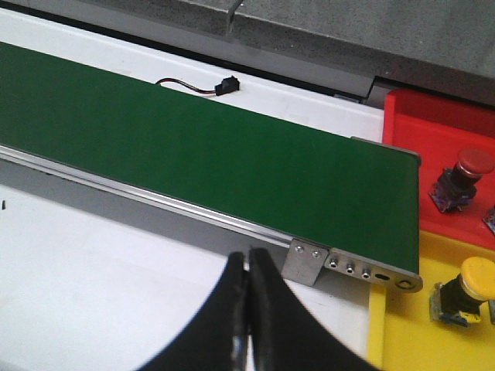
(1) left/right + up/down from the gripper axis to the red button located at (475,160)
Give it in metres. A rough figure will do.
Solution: right 0.24 metres; down 0.06 metres
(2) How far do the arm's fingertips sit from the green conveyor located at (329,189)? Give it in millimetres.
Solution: about 272 millimetres
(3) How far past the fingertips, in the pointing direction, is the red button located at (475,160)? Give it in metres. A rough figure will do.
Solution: about 0.29 metres
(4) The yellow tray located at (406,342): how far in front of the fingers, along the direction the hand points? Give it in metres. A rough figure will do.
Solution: about 0.18 metres
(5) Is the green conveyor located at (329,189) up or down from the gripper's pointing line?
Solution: down
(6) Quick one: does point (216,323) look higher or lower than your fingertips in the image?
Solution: lower
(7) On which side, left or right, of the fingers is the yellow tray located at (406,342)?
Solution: right
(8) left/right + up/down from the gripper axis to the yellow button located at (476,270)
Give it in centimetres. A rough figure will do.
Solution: right 19 centimetres; down 12 centimetres
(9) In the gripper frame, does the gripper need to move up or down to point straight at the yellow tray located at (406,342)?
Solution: down
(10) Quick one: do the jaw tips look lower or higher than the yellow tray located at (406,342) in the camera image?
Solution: higher
